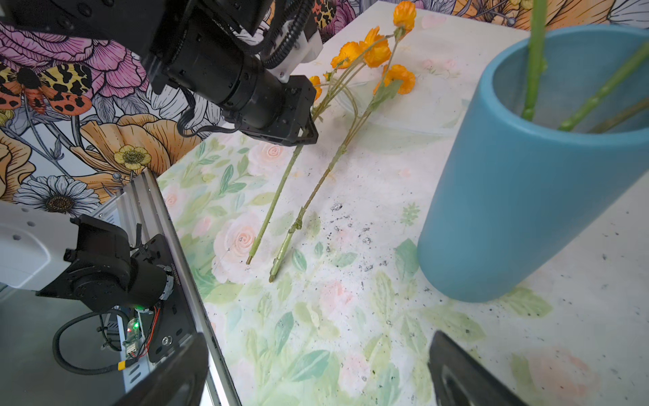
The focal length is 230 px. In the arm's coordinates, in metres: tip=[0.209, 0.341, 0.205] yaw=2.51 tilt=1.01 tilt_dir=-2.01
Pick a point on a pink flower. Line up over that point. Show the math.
Pink flower: pixel (355, 369)
Where the gripper would land: (365, 348)
Gap right in the picture ≈ -0.014 m
Gap up in the picture ≈ -0.020 m
Picture right, in the arm's axes = (cos(yaw), sin(yaw)) = (cos(2.51), sin(2.51)) = (-0.807, 0.590)
Picture up, in the arm's axes = (-sin(yaw), cos(yaw)) = (-0.590, -0.807)
Move = gap right × picture right + gap up × picture up = -0.014 × (-0.807, 0.590) + (-0.020) × (-0.590, -0.807) = (0.023, 0.008) m
New position = tip + move = (0.209, 0.341) + (0.023, 0.008) = (0.232, 0.349) m
Length of the move = √(0.023² + 0.008²) = 0.024 m
Already lined up (within 0.02 m)? 0.024 ≥ 0.02, so no
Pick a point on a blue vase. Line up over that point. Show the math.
Blue vase: pixel (530, 179)
Where the gripper would land: (365, 348)
Gap right in the picture ≈ 0.101 m
Gap up in the picture ≈ 0.059 m
Picture right, in the arm's axes = (cos(yaw), sin(yaw)) = (cos(2.51), sin(2.51)) = (-0.807, 0.590)
Picture up, in the arm's axes = (-sin(yaw), cos(yaw)) = (-0.590, -0.807)
Move = gap right × picture right + gap up × picture up = 0.101 × (-0.807, 0.590) + 0.059 × (-0.590, -0.807) = (-0.116, 0.012) m
New position = tip + move = (0.209, 0.341) + (-0.116, 0.012) = (0.093, 0.353) m
Length of the move = √((-0.116)² + 0.012²) = 0.117 m
Already lined up (within 0.02 m)? 0.117 ≥ 0.02, so no
